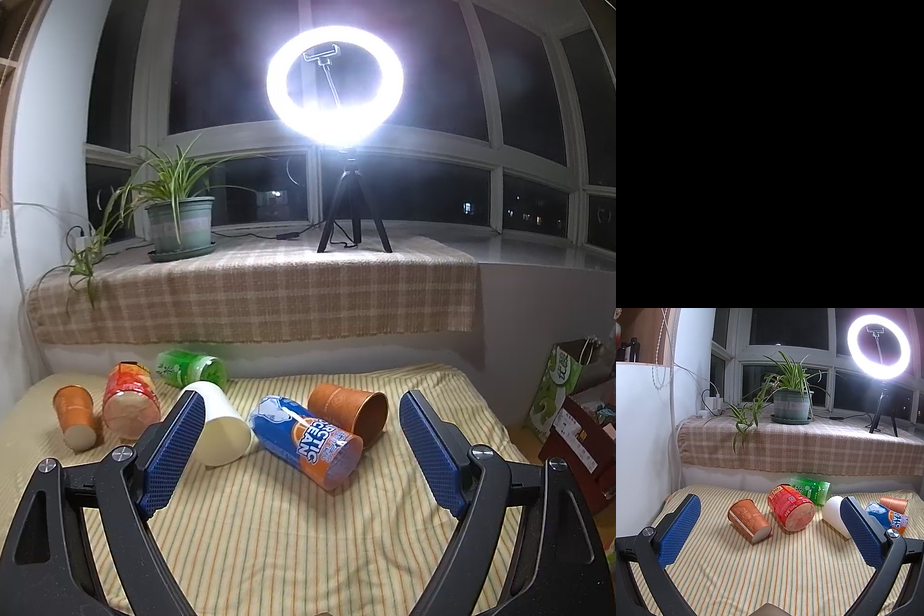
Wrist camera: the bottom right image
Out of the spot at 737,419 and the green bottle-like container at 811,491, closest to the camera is the green bottle-like container at 811,491.
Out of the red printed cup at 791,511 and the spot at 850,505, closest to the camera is the spot at 850,505.
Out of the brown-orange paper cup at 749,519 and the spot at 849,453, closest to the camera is the brown-orange paper cup at 749,519.
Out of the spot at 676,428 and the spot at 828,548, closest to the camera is the spot at 828,548.
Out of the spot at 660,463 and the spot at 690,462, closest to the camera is the spot at 660,463.
